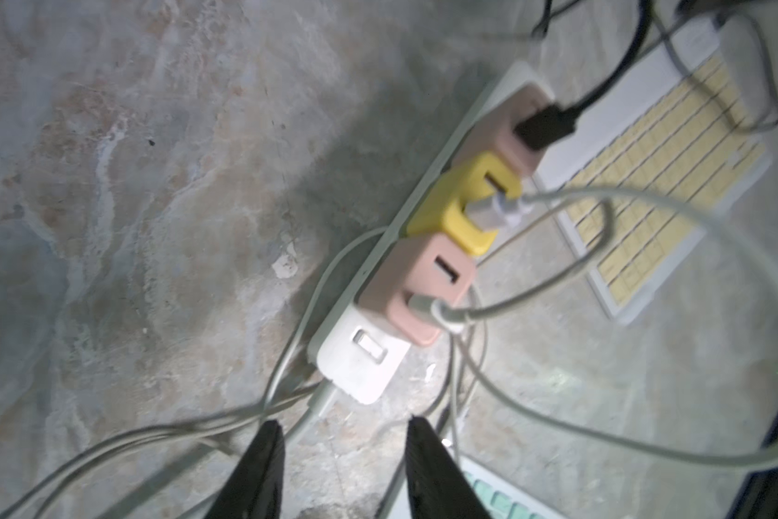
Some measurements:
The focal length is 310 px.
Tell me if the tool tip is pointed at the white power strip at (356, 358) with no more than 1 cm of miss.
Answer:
no
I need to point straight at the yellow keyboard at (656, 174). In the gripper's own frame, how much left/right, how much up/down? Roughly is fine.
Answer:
26 cm right and 3 cm up
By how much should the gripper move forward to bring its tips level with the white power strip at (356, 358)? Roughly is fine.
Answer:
6 cm
